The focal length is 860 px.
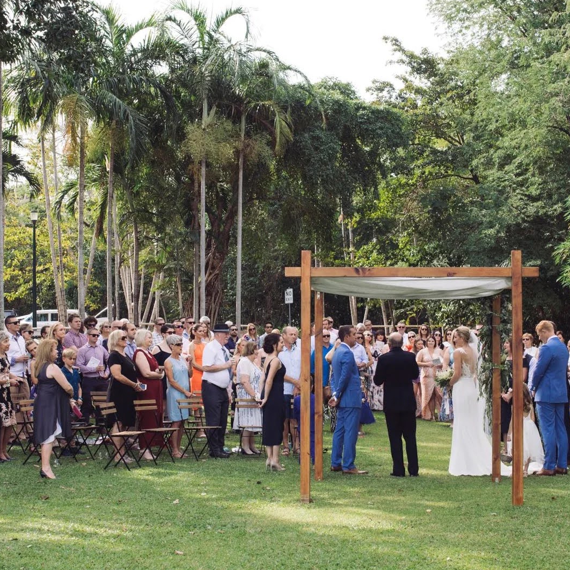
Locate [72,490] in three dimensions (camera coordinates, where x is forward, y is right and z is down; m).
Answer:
(10.01, -2.46, 2.38)

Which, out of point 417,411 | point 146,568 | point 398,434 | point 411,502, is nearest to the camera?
point 146,568

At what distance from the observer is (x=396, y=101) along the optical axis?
38.9 m

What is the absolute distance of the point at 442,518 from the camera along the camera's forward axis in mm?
8672

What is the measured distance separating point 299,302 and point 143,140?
100 ft

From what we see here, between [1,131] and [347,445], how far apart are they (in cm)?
1381

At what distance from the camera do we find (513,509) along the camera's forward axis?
9.15 m

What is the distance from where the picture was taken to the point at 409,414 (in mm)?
11231

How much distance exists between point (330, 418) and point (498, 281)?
7.51 m

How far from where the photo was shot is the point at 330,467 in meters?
12.3

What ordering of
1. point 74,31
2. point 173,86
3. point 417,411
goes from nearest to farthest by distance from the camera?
point 74,31
point 417,411
point 173,86

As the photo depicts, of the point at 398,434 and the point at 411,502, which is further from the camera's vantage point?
the point at 398,434

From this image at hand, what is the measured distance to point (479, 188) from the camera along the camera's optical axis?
33.8m

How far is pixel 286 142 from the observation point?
3036 cm

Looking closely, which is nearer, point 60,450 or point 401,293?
point 401,293

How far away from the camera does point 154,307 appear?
4229cm

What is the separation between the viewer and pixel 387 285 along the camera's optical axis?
10.4 m

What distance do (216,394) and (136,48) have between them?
17320 mm

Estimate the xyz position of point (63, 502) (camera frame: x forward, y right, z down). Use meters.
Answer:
(9.33, -2.38, 2.35)

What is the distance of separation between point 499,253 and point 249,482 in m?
23.9

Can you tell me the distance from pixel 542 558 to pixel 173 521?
3.52 meters

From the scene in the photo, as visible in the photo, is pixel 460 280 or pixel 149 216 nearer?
pixel 460 280

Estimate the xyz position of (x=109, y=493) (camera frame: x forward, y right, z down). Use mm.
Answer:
(9894, -2011, 2388)
